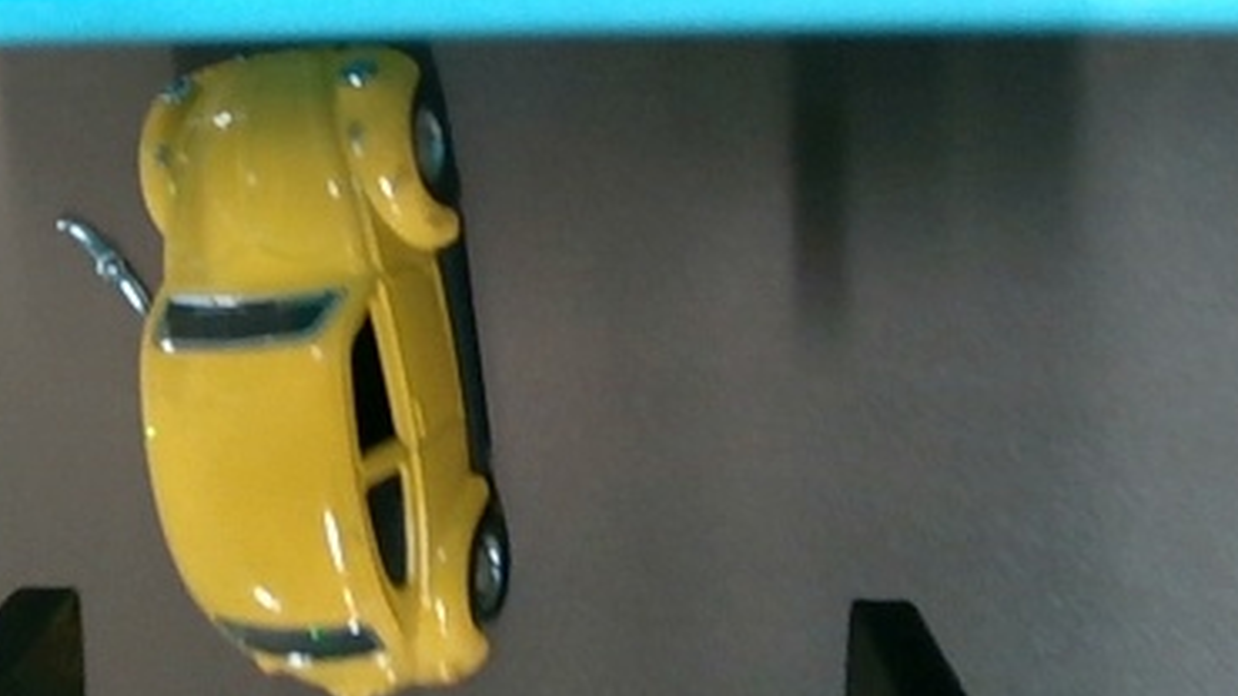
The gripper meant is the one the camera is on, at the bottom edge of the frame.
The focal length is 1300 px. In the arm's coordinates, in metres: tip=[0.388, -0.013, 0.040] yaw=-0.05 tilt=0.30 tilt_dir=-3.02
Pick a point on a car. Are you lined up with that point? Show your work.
Car: at (319, 443)
Going straight down, the gripper lands at: (583, 509)
Offset right in the picture ≈ -0.029 m
Offset up in the picture ≈ 0.023 m
Picture right, in the arm's axes = (cos(yaw), sin(yaw)) = (cos(-0.05), sin(-0.05)) = (0.999, -0.050)
Picture up, in the arm's axes = (-sin(yaw), cos(yaw)) = (0.050, 0.999)
Move = offset right × picture right + offset up × picture up = -0.029 × (0.999, -0.050) + 0.023 × (0.050, 0.999) = (-0.028, 0.024) m
Goal = tip + move = (0.388, -0.013) + (-0.028, 0.024) = (0.360, 0.011) m
Length of the move = √((-0.028)² + 0.024²) = 0.037 m
Lined up (within 0.02 m)? 0.037 ≥ 0.02, so no
